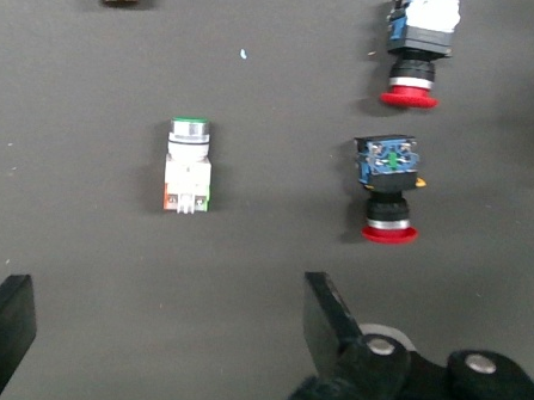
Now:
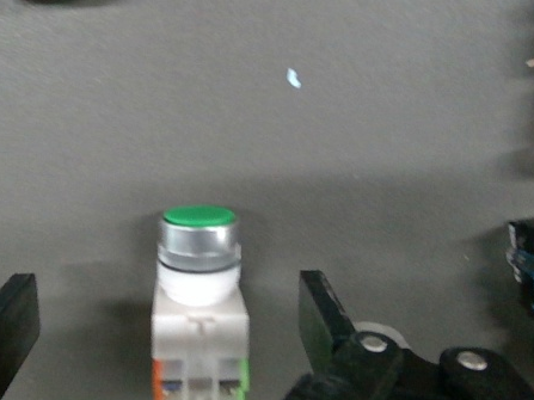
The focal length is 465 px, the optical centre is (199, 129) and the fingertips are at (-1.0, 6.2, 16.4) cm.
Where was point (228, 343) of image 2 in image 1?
[201, 178]
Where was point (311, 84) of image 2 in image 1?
[252, 57]
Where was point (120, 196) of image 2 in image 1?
[149, 111]
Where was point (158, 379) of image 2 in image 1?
[166, 193]
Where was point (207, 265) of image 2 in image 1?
[193, 140]
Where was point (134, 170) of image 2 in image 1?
[157, 97]
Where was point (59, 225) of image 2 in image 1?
[116, 124]
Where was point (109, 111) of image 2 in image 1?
[145, 66]
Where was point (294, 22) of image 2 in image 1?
[245, 24]
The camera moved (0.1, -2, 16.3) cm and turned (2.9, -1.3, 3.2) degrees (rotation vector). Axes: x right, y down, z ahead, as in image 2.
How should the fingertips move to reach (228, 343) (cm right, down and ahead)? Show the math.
Match in image 1: (201, 178)
Lens distortion: small
Without the rotation = (201, 178) rotated by (-2.9, 1.3, -3.2) degrees = (215, 201)
Disparity in y = 201 - 343 = -142 px
Pixels from centre = 201 - 129 = 72 px
Depth = (focal length * move down - pixels from centre * move ahead) / disparity = (465 * (-2) - 72 * 16.3) / (-142) = (-930 - 1173.6) / (-142) = -2103.6 / (-142) = 14.8 cm
Right of the camera = (x - centre x) * depth / focal length = (228 - 199) * 14.8 / 465 = 0.9 cm
Down from the camera = (y - centre y) * depth / focal length = (343 - 129) * 14.8 / 465 = 6.8 cm
From the fingertips = (right, down, depth) - fingertips = (0.9, 6.8, 14.8) - (-1.0, 6.2, 16.4) = (1.9, 0.6, -1.6) cm
Would closing now pinch that exact spot? yes
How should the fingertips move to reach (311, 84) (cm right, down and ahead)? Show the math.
Match in image 1: (252, 57)
Lens distortion: small
Without the rotation = (252, 57) rotated by (-2.9, 1.3, -3.2) degrees = (259, 78)
Disparity in x = 259 - 311 = -52 px
Pixels from centre = 259 - 199 = 60 px
Depth = (focal length * move right - pixels from centre * move ahead) / disparity = (465 * 0.1 - 60 * 16.3) / (-52) = (46.5 - 978) / (-52) = -931.5 / (-52) = 17.9 cm
Right of the camera = (x - centre x) * depth / focal length = (311 - 199) * 17.9 / 465 = 4.3 cm
Down from the camera = (y - centre y) * depth / focal length = (84 - 129) * 17.9 / 465 = -1.7 cm
From the fingertips = (right, down, depth) - fingertips = (4.3, -1.7, 17.9) - (-1.0, 6.2, 16.4) = (5.3, -7.9, 1.5) cm
Would closing now pinch that exact spot? no
